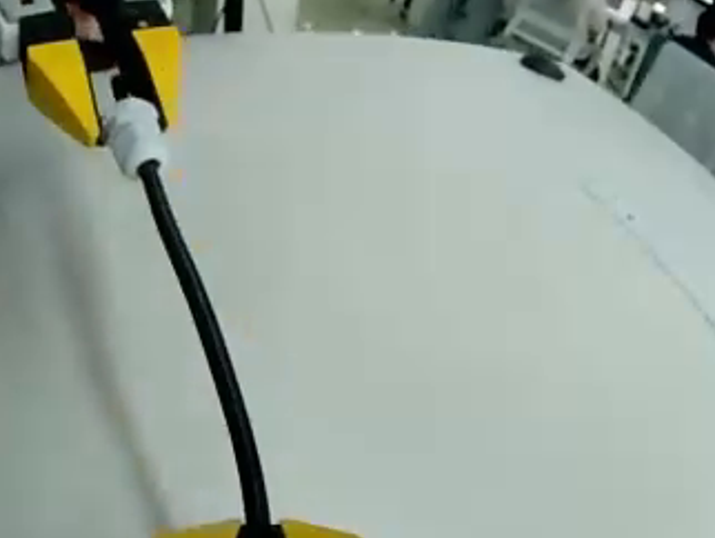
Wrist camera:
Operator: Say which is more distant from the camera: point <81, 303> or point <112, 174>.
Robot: point <112, 174>
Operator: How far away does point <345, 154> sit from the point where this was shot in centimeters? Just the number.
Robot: 38.7
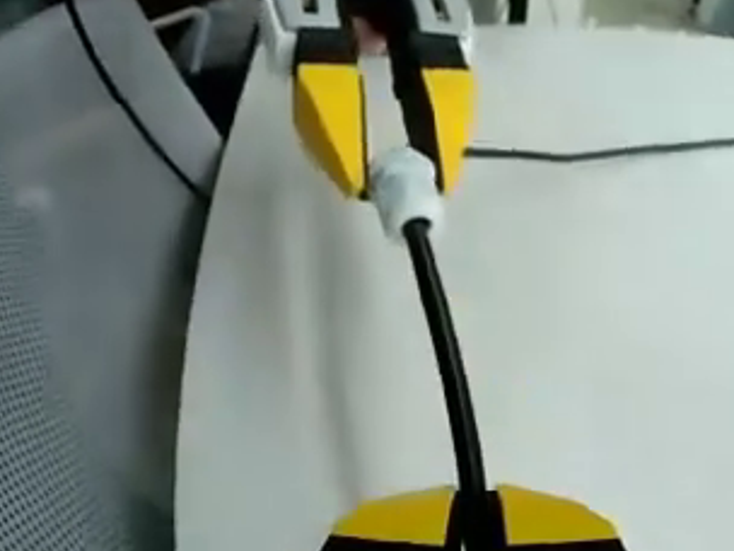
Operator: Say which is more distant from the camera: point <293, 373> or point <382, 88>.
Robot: point <382, 88>
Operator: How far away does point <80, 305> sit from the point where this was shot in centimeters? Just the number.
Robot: 22.1
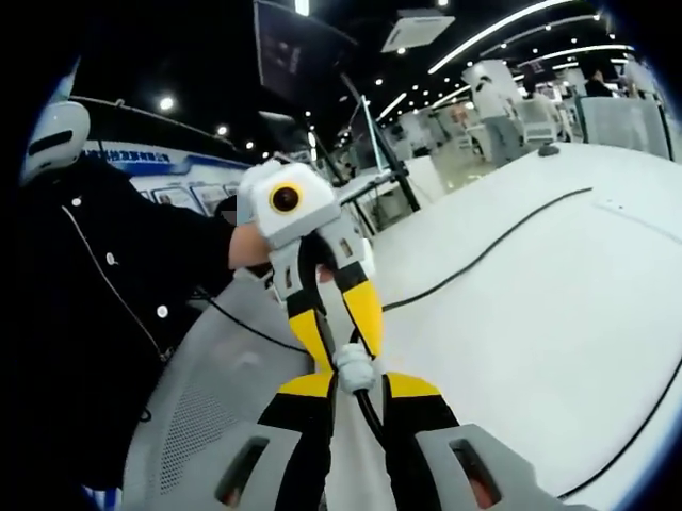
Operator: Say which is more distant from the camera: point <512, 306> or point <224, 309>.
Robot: point <224, 309>
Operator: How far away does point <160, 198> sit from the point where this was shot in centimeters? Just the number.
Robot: 150.6
